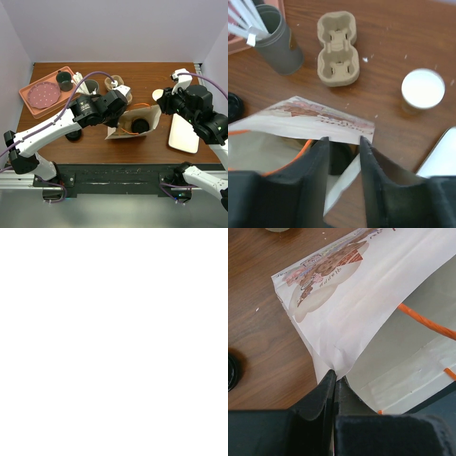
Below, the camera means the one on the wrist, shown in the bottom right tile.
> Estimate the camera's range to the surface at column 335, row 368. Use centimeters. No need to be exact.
~14 centimeters
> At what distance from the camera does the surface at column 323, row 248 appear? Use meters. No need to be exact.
~0.36 meters
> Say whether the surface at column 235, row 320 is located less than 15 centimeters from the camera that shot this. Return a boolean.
False
